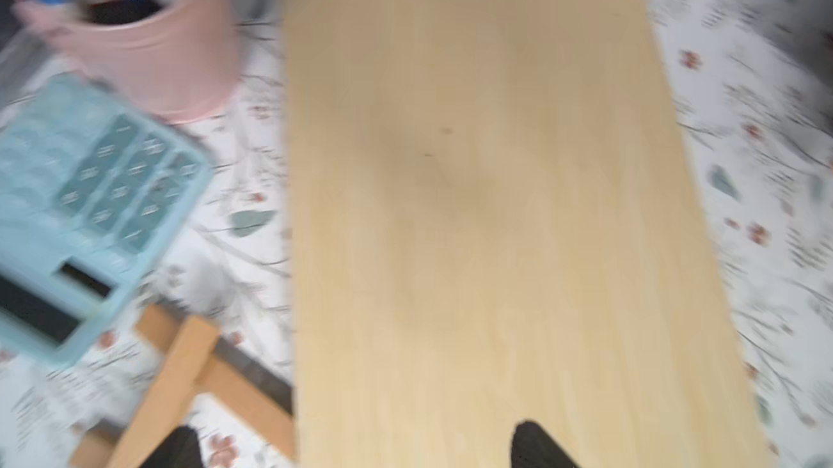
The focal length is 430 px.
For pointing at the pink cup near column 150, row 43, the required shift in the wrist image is up.
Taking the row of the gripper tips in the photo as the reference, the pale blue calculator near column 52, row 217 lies above it.
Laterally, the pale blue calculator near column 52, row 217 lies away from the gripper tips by 17.9 centimeters left.
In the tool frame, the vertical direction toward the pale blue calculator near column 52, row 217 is down.
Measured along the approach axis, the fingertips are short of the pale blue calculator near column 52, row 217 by 16.3 centimeters.
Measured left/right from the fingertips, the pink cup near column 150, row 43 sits 9.6 centimeters left.
